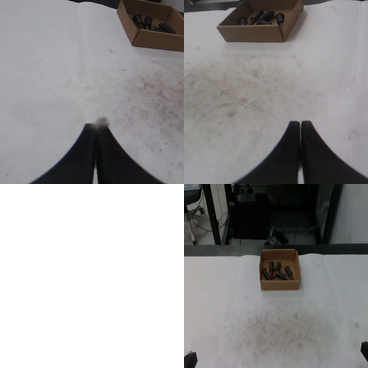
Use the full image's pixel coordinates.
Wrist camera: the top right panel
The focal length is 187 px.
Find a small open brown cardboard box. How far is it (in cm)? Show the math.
Location: (250, 36)
Edges: (222, 21), (296, 21)
Size in the image = 296 − 222 = 74 px
Physical size ≈ 17.1 cm
Distance from the camera = focal length × physical size ÷ size in the image = 187 × 17.1 ÷ 74 = 43.2 cm
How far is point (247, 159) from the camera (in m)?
0.229
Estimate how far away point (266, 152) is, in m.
0.229
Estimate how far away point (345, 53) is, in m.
0.330
